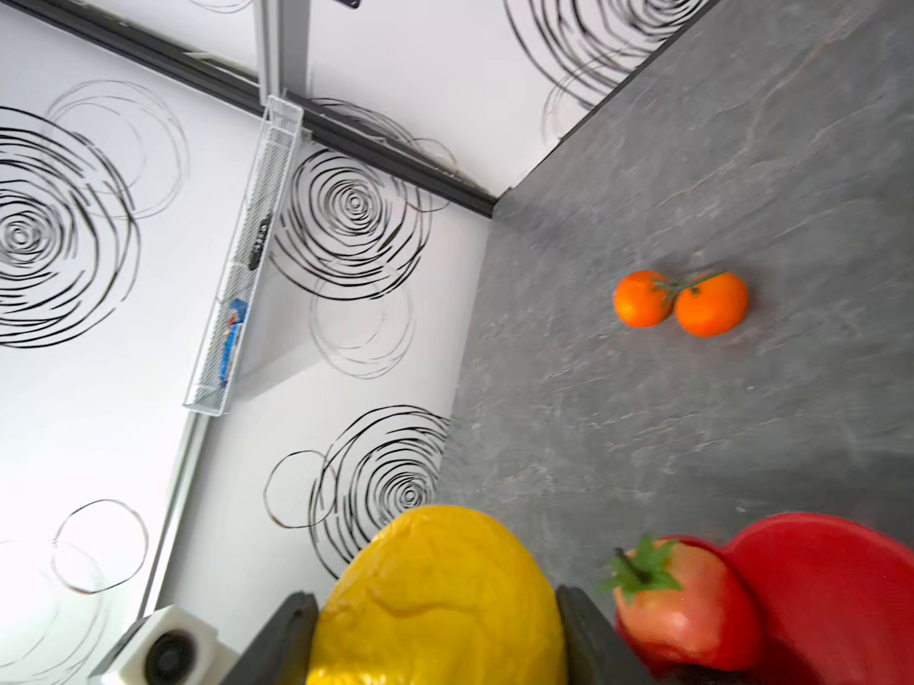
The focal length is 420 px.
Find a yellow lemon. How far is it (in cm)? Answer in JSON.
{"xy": [436, 661], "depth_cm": 7.2}
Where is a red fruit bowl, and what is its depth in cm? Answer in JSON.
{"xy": [889, 665], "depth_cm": 17.6}
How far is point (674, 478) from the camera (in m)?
0.303
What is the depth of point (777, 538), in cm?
19.3
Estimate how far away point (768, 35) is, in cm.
32.2
